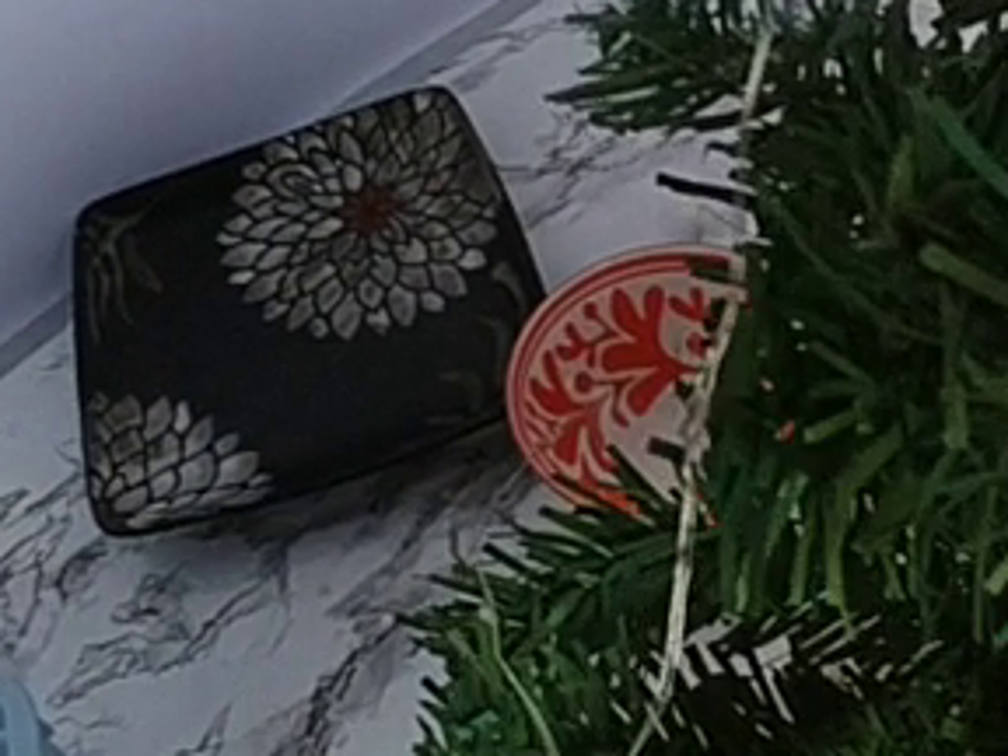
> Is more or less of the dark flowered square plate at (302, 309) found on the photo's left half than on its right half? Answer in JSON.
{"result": "more"}
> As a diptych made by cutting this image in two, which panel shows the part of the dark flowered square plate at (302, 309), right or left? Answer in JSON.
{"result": "left"}
